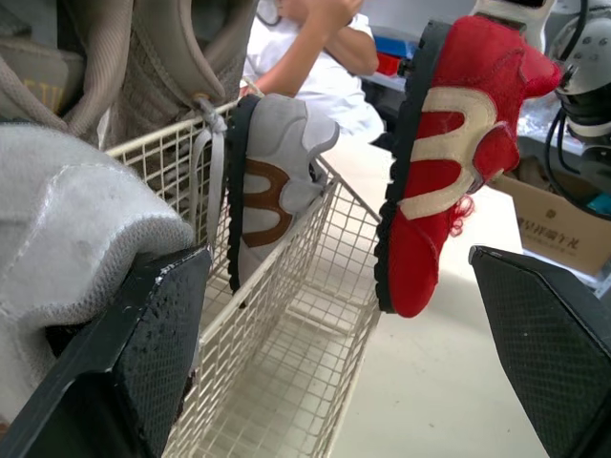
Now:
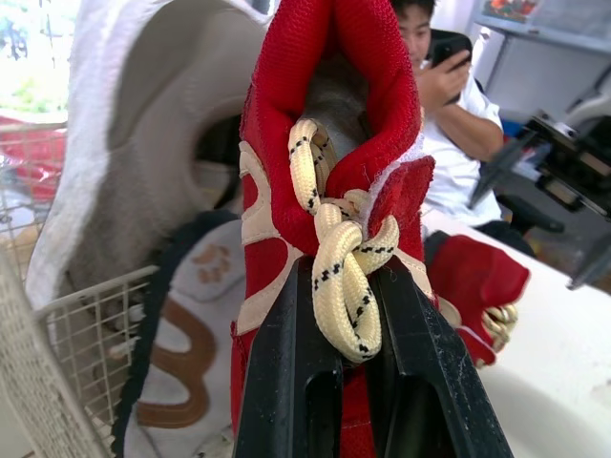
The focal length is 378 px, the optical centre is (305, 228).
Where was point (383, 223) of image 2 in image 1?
moved
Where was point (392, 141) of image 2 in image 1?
moved
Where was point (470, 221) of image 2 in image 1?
[366, 138]
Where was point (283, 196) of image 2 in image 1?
moved
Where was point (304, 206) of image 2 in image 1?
moved
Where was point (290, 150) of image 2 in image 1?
moved
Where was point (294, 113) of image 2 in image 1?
moved
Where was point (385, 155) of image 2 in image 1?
moved
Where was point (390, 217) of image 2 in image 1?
moved
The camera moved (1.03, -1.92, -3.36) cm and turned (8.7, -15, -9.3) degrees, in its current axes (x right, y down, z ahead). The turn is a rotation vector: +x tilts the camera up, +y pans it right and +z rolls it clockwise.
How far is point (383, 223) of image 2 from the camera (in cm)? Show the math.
Same point in image 1: it moved, so can't triangulate
Estimated depth: about 7.4 cm
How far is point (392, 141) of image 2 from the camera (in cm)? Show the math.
Same point in image 1: it moved, so can't triangulate
Estimated depth: about 8.1 cm
